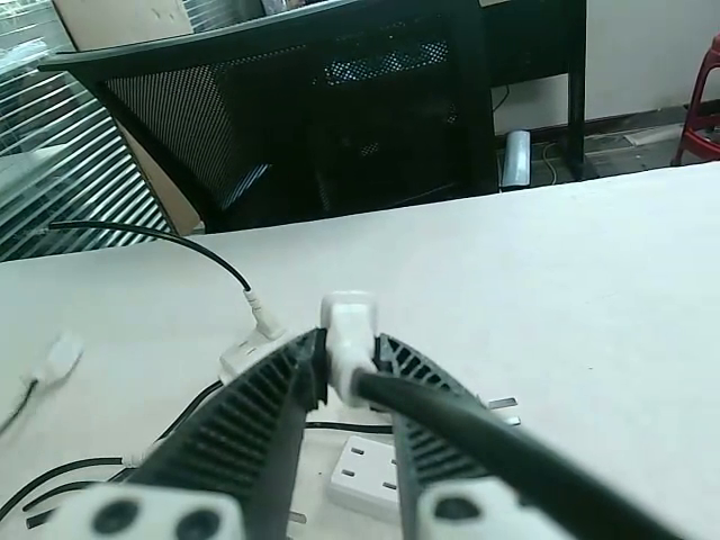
<question>Need depth of the spot at pixel x=51, y=336 from the camera. Use mm. Return JSON.</question>
<answer>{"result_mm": 433}</answer>
<question>What depth does the camera see the spot at pixel x=259, y=170 at? Use mm. Return JSON.</question>
<answer>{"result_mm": 673}</answer>
<question>The spot at pixel x=516, y=120 or the spot at pixel x=638, y=218: which one is farther away from the camera? Return JSON.</question>
<answer>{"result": "spot at pixel x=516, y=120"}</answer>
<question>Give the depth of the spot at pixel x=648, y=352 relative to the camera. Use mm. Return JSON.</question>
<answer>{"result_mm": 296}</answer>
